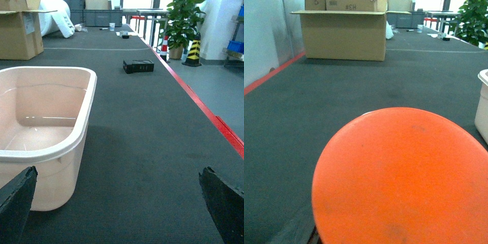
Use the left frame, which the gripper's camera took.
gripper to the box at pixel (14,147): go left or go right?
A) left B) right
A) left
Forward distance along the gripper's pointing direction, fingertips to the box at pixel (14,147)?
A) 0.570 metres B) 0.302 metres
B) 0.302 metres
